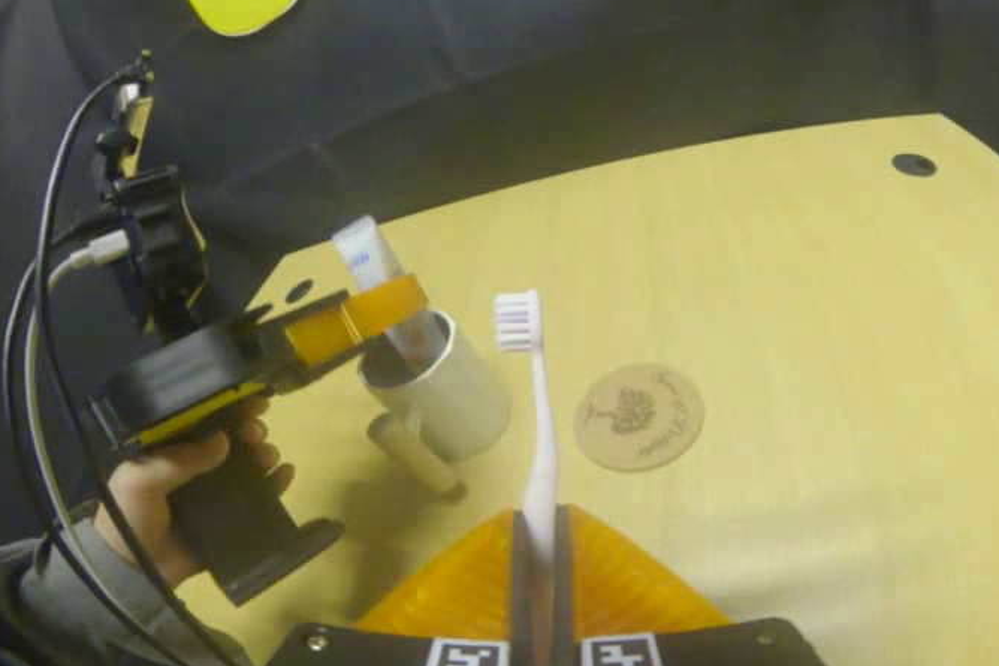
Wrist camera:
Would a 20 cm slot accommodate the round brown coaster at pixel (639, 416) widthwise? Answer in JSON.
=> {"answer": true}
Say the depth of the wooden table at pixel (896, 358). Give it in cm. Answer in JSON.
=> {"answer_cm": 23.7}
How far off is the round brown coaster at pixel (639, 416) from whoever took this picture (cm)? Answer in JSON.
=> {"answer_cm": 27.5}
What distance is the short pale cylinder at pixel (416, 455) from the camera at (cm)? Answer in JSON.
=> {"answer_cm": 22.9}
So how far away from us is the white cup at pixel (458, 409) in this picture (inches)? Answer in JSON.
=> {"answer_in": 10.5}
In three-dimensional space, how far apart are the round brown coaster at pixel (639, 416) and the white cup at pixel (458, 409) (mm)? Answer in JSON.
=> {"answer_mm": 106}
